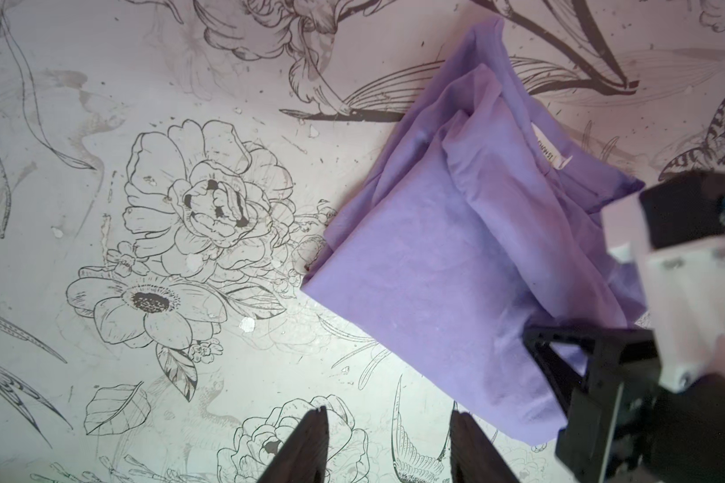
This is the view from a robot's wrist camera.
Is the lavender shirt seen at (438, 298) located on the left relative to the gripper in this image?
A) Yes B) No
B
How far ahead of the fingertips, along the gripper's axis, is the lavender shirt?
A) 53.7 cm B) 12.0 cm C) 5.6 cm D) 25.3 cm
B
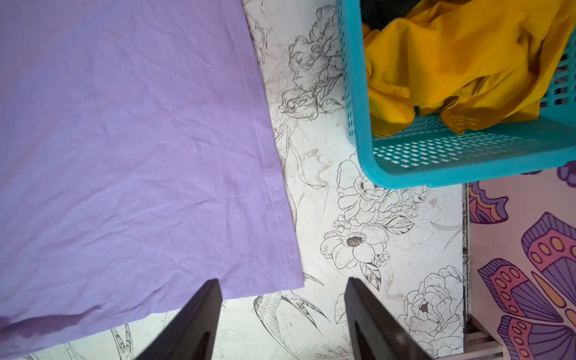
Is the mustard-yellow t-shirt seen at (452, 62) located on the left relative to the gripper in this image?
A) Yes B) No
B
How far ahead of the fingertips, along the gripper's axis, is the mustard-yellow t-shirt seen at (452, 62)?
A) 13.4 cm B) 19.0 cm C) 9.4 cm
A
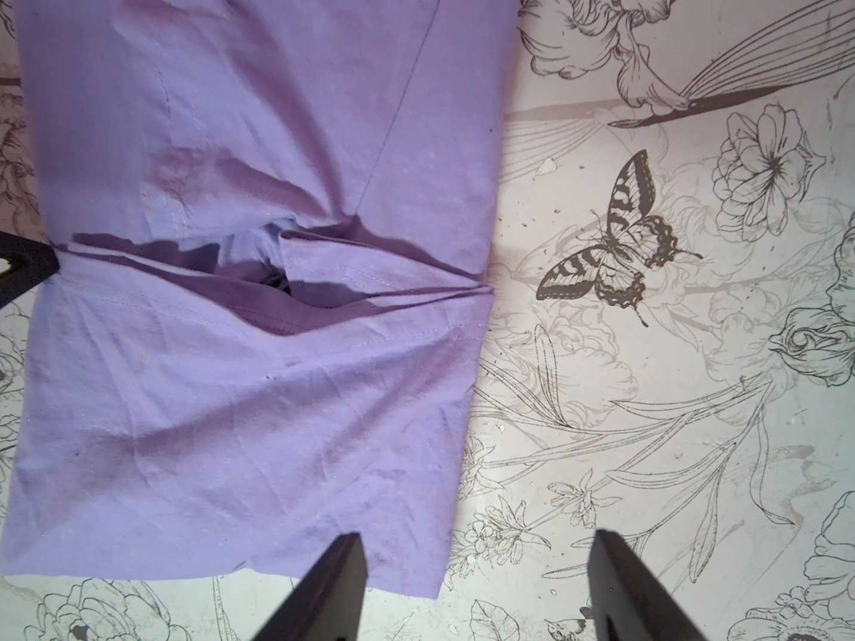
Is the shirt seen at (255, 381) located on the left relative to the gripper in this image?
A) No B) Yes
B
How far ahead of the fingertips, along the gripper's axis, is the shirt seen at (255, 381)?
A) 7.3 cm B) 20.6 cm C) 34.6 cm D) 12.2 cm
D
